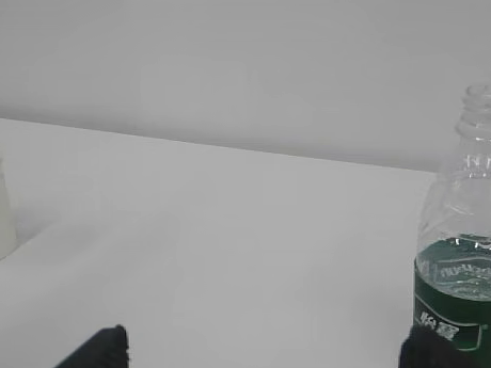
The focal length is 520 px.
- From this vantage point, how far off is the bottle? (Unit: mm)
- ~242 mm
- Estimate how much forward motion is left before the fingertips draw even with the green label. (Unit: mm)
- ~110 mm
- If you want to line up with the bottle, is it a left or a right move?
- right
- If I wanted my jaws lined up with the green label, how far would I slide sideways? (Unit: mm)
- 111 mm to the right
